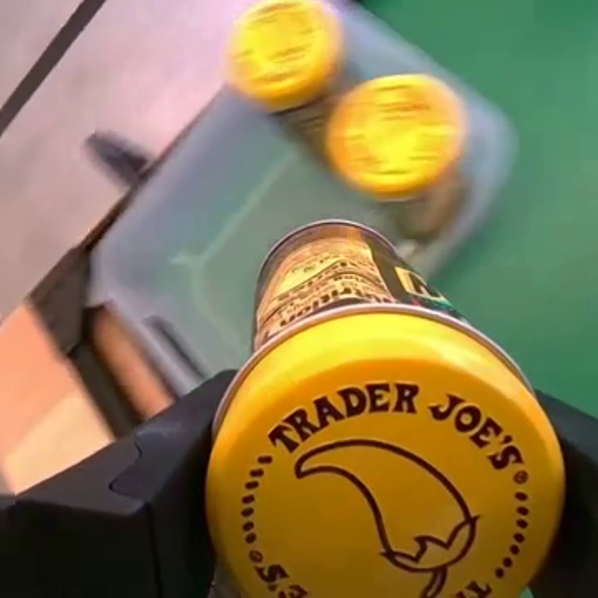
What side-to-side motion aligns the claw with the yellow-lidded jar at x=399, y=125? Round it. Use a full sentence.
The off-center distance of the yellow-lidded jar at x=399, y=125 from the gripper centerline is 3 cm right.
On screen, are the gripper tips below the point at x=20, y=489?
No.
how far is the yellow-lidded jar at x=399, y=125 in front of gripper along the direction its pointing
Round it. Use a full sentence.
Moving straight along its axis, the tool tip reaches the level of the yellow-lidded jar at x=399, y=125 after 13 cm.
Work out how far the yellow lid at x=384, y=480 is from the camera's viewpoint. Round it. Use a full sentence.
The camera sees the yellow lid at x=384, y=480 at a depth of 7 cm.
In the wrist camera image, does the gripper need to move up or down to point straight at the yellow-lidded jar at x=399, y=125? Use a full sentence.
Seen from the hand camera, aiming at the yellow-lidded jar at x=399, y=125 calls for a shift up.
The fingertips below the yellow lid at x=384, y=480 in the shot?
No.
